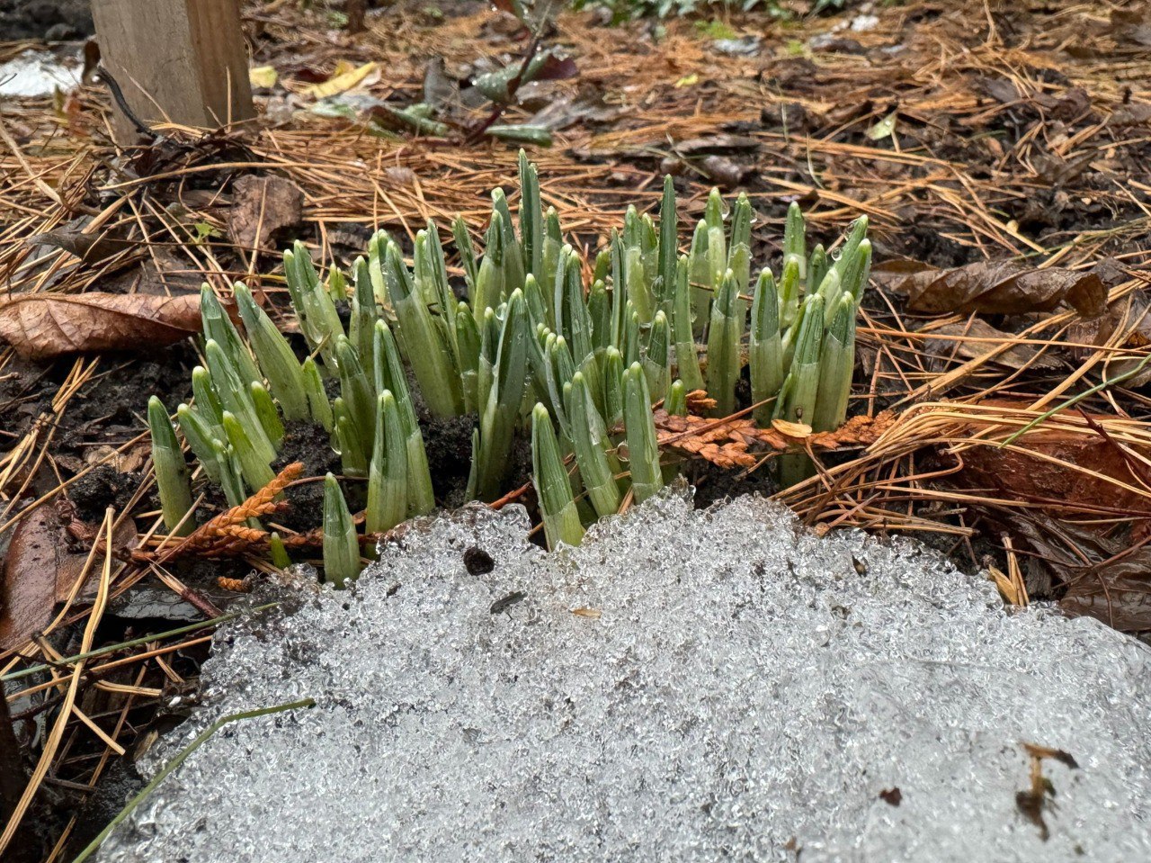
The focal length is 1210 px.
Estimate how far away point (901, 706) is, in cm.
30.0
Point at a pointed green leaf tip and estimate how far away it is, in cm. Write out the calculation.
Position in the image: (553, 484)
Opposite edges: (537, 403), (567, 543)
Size in the image = √((567 - 537)² + (543 - 403)²) = 143 px
True size ≈ 4.0 cm
Depth = focal length · true size / size in the image = 1210 · 4.0 / 143 = 33.8 cm
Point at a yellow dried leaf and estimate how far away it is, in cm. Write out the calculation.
Position in the image: (341, 81)
Opposite edges: (304, 94), (378, 66)
Size in the image = √((378 - 304)² + (94 - 66)²) = 79 px
True size ≈ 5.4 cm
Depth = focal length · true size / size in the image = 1210 · 5.4 / 79 = 82.7 cm
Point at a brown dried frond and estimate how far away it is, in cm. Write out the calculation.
Position in the image: (759, 440)
Opposite edges: (660, 440), (895, 422)
Size in the image = √((895 - 660)² + (440 - 422)²) = 236 px
True size ≈ 7.0 cm
Depth = focal length · true size / size in the image = 1210 · 7.0 / 236 = 35.9 cm
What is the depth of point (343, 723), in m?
0.316
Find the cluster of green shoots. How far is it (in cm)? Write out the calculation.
Position in the image: (517, 361)
Opposite edges: (155, 424), (856, 303)
Size in the image = √((856 - 155)² + (424 - 303)²) = 711 px
True size ≈ 21.5 cm
Depth = focal length · true size / size in the image = 1210 · 21.5 / 711 = 36.6 cm
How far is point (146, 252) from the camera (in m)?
0.486
